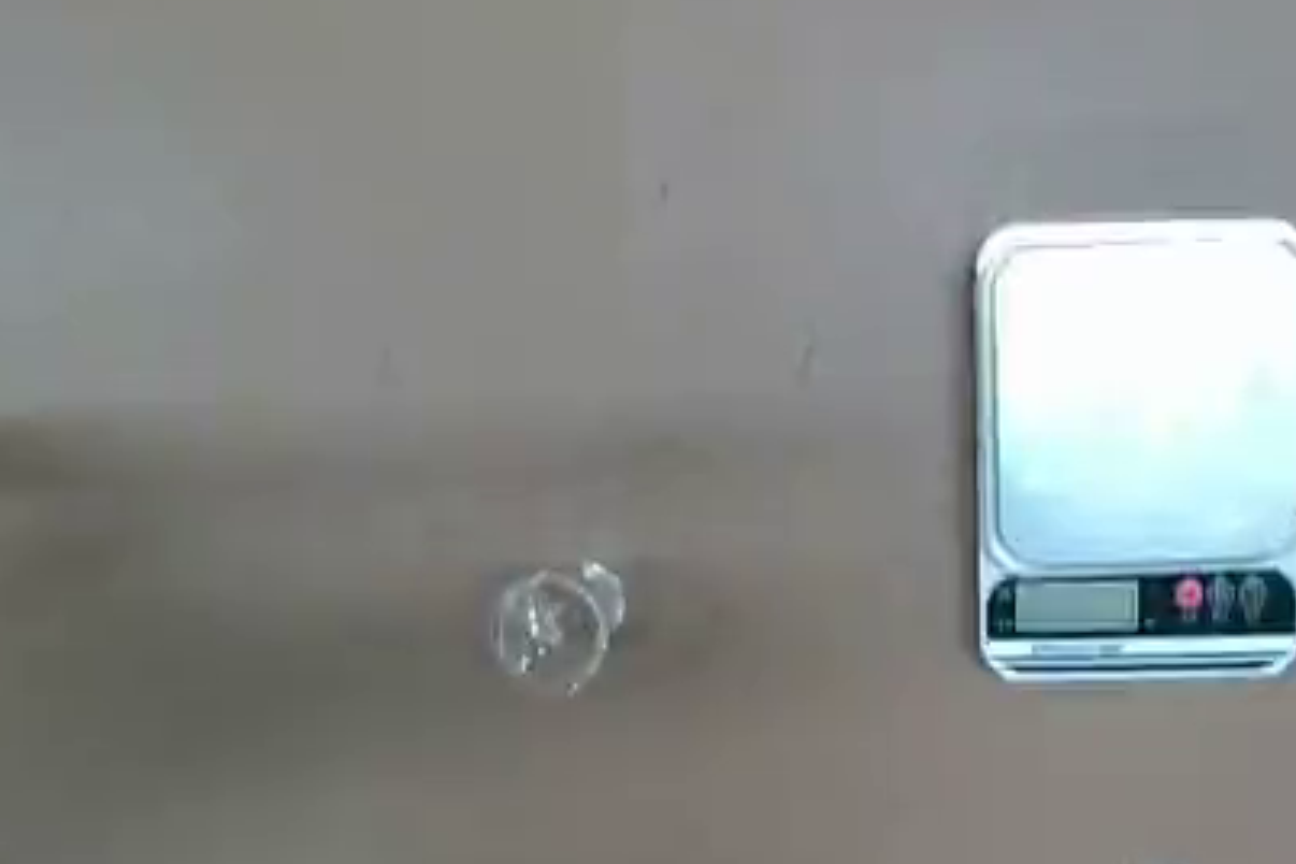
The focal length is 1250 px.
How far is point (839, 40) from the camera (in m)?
0.550
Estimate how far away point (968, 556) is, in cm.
57.8
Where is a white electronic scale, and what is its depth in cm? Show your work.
Location: (1146, 452)
Opposite edges: (1142, 220), (1142, 678)
Size in the image = 678 - 220 = 458 px
True size ~ 20.5 cm
Depth = focal length * true size / size in the image = 1250 * 20.5 / 458 = 55.9 cm
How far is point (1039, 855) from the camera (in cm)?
59.5
